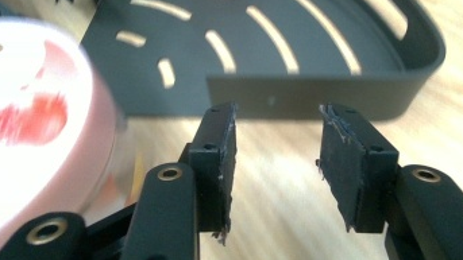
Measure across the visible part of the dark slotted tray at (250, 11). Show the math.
Actual span: about 22.5 cm
Opposite edges: (85, 35), (439, 35)
Apparent span = 439 - 85 = 354 px
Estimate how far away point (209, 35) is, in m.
0.21
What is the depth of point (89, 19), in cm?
22.0
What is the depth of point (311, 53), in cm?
19.7
